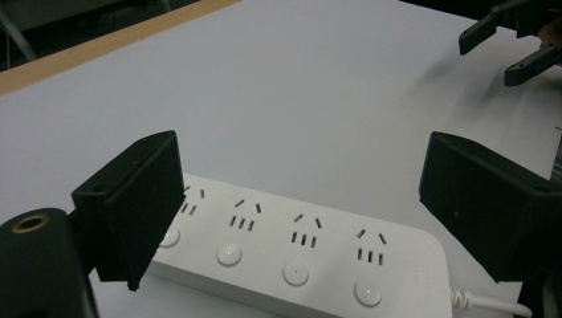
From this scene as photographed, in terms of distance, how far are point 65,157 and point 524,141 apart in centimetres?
45.6

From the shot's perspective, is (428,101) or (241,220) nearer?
(241,220)

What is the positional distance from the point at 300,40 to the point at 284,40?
2.4 cm

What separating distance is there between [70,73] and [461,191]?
0.45 metres

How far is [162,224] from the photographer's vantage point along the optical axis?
84mm

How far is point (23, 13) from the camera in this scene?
1.35 metres

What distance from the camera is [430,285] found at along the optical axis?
16.7 centimetres

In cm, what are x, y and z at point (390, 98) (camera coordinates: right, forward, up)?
(12.9, 33.8, 7.1)

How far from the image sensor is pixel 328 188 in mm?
250

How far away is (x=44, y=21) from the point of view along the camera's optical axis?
1.43m

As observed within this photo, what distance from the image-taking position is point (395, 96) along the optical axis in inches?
13.43

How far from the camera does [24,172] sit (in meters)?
0.26

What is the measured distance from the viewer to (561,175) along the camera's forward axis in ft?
0.93

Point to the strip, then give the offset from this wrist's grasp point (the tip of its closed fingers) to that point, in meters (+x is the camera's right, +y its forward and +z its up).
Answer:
(298, 255), offset (0.001, 0.067, -0.058)

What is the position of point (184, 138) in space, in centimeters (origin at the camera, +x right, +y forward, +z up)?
(-9.7, 29.1, 2.1)

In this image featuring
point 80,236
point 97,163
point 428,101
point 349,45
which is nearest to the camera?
point 80,236

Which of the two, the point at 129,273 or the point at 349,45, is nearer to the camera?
the point at 129,273

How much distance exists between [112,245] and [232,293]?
0.422 feet
